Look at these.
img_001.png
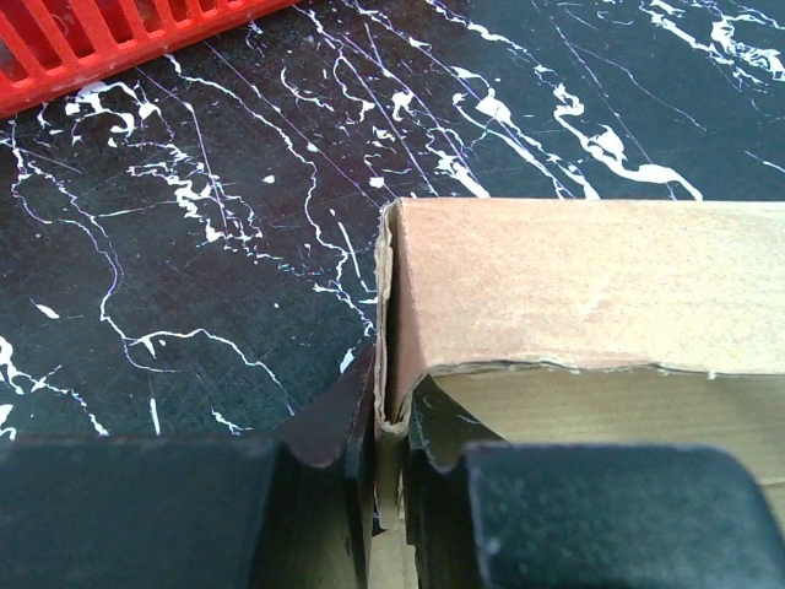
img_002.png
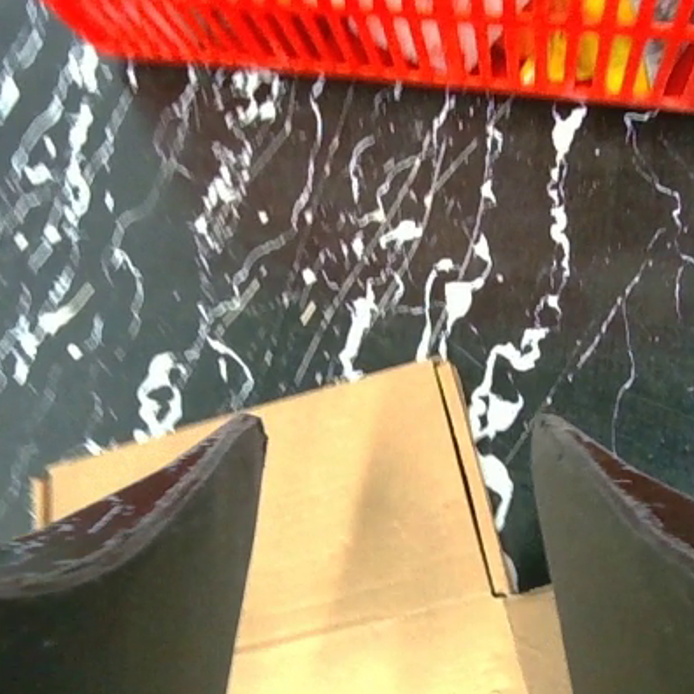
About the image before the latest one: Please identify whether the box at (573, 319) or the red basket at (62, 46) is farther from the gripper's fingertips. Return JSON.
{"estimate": "red basket"}

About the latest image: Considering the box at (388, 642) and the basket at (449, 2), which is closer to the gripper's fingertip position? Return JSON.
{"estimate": "box"}

